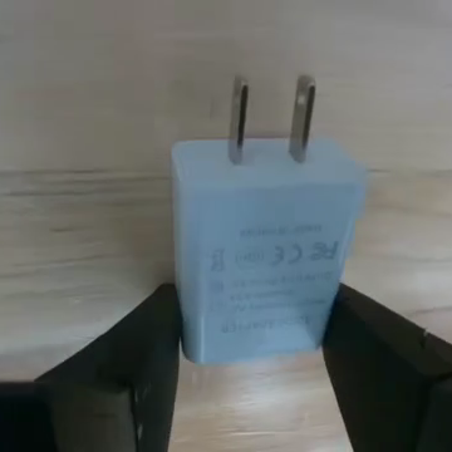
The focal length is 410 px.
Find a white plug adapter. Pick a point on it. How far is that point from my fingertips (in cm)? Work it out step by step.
Where the fingertips would meet: pixel (255, 301), depth ~ 11.0 cm
White plug adapter: pixel (266, 201), depth ~ 7.3 cm
Ahead = object depth - fingertip depth = 7.3 - 11.0 = -3.7 cm
Right of the fingertips ~ -0.1 cm
Down from the fingertips ~ -2.4 cm
Distance = sqrt(ahead**2 + right**2 + down**2) = sqrt((-3.7)**2 + (-0.1)**2 + (-2.4)**2) = 4.4 cm
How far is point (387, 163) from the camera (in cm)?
9.4
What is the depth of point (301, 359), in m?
0.123
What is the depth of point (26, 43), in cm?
6.5
